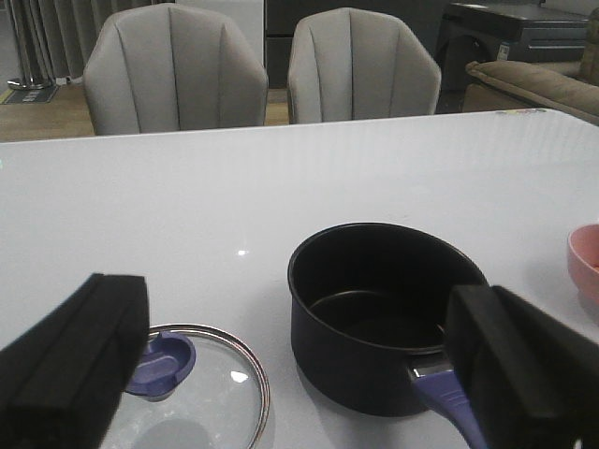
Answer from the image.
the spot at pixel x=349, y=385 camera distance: 35.7cm
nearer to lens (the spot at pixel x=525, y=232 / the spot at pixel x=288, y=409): the spot at pixel x=288, y=409
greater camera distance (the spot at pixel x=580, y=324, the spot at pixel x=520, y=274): the spot at pixel x=520, y=274
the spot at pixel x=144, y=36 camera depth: 120.0cm
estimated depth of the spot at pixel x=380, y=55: 135.6cm
